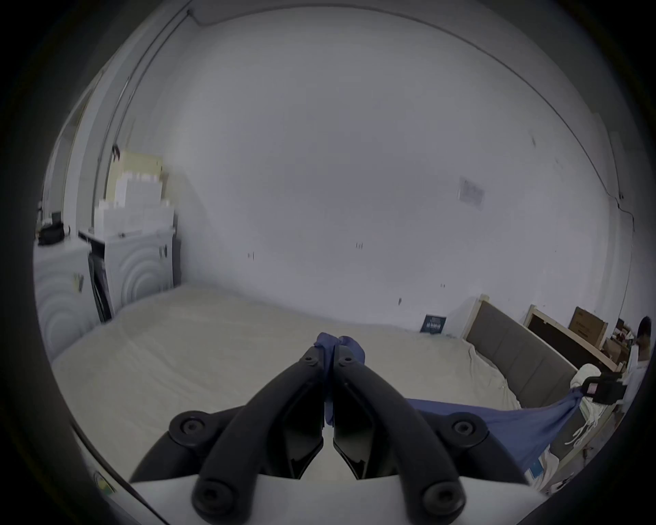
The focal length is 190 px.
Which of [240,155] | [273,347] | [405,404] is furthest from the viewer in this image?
[240,155]

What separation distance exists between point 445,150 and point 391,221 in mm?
602

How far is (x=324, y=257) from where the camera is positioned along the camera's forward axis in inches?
44.38

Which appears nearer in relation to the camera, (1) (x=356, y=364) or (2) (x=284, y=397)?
(2) (x=284, y=397)

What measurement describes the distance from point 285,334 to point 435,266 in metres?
0.960

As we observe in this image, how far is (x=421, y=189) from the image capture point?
100.5 cm

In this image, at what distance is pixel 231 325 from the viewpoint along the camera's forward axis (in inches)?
32.65

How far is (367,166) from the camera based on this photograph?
3.279 ft

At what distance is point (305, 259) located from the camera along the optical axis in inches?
44.82

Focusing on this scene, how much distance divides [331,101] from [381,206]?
0.736 m

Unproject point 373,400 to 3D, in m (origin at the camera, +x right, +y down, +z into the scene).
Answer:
(0.017, 0.052, 0.060)

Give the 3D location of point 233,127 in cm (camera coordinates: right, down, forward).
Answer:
(-63.8, -90.4, 98.2)

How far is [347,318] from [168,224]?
4.525ft

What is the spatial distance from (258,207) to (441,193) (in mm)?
1115

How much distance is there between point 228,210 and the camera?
3.628 ft

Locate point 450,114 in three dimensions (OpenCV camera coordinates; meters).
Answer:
(0.805, -0.984, 0.862)

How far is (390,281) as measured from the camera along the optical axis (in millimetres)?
1134

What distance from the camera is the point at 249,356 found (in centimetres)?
67.1

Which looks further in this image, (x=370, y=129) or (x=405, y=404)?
(x=370, y=129)

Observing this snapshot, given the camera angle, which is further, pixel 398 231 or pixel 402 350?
pixel 398 231

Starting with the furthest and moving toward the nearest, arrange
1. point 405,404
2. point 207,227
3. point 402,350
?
point 207,227, point 402,350, point 405,404

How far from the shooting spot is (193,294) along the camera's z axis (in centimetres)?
96.7

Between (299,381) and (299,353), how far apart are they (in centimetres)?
78.2
